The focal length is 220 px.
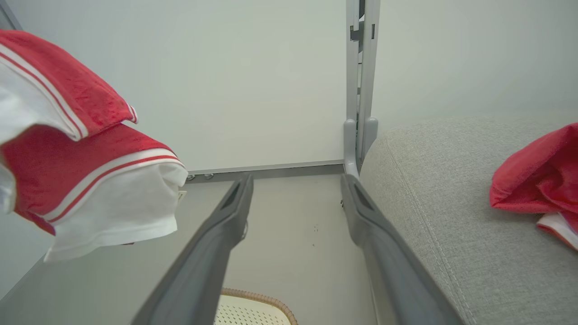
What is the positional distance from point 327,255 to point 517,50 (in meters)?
0.781

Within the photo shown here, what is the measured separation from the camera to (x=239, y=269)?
0.636 m

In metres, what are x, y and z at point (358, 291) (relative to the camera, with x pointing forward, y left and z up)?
(0.543, -0.170, -0.281)

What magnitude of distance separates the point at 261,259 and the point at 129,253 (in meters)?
0.472

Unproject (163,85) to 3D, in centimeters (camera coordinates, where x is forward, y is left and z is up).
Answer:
(70.8, 42.1, 31.0)

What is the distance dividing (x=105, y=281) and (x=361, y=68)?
40.19 inches

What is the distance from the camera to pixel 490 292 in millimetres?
188

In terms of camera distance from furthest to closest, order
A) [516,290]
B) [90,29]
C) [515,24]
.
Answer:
[90,29] → [515,24] → [516,290]

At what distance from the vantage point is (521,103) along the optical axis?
650 mm

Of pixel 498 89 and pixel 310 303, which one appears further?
pixel 498 89

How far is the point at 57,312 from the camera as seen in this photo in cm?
57.9

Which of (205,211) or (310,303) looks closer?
(310,303)

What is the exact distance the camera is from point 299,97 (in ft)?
2.321

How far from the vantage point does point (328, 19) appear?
57.4 cm

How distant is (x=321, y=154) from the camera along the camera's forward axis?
83.2 cm

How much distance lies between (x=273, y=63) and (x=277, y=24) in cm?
10.0

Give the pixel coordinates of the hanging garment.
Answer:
(81, 181)

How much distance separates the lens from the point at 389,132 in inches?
18.03
